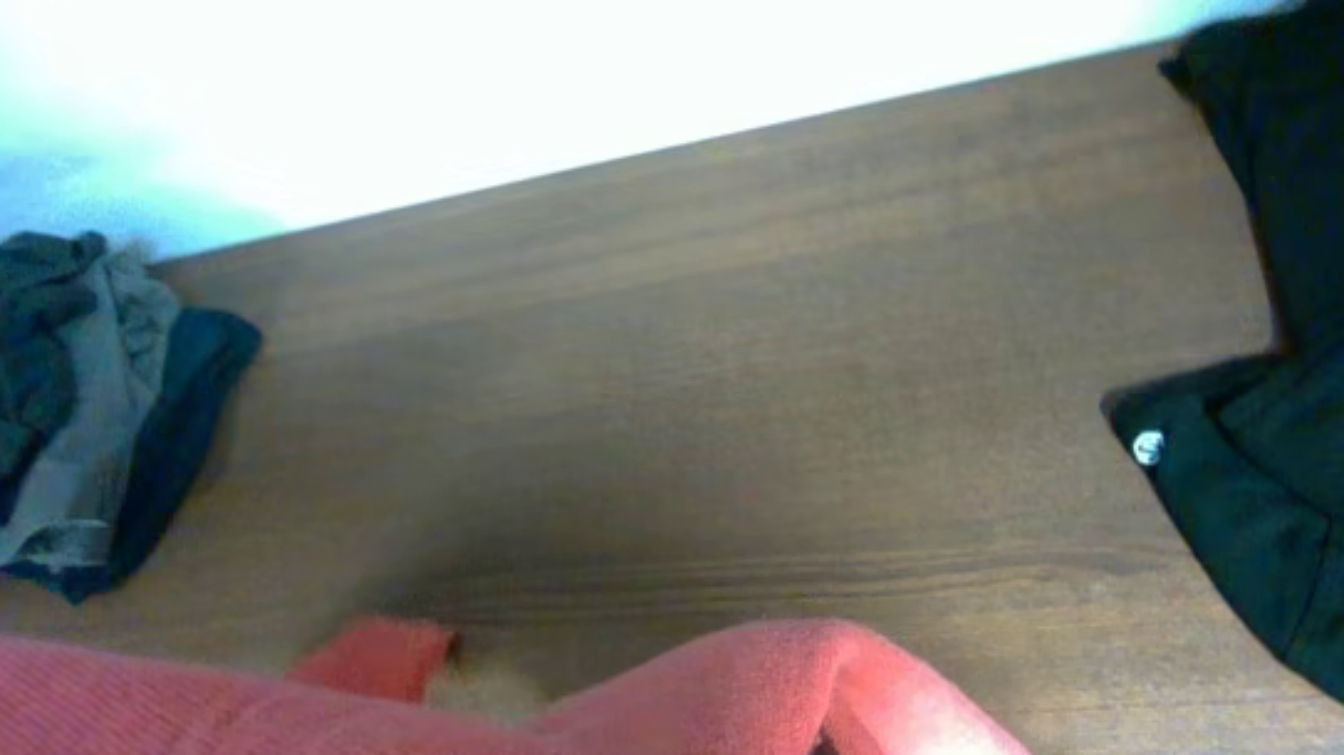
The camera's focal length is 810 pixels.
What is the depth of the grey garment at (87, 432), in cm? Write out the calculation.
True span: about 24.3 cm
Opposite edges: (33, 562), (150, 281)
Apparent span = sqrt((150 - 33)^2 + (562 - 281)^2) = 304 px
Depth = focal length * true span / apparent span = 810 * 24.3 / 304 = 64.7 cm
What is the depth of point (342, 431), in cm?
65.3
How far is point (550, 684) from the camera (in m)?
0.514
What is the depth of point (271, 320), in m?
0.733
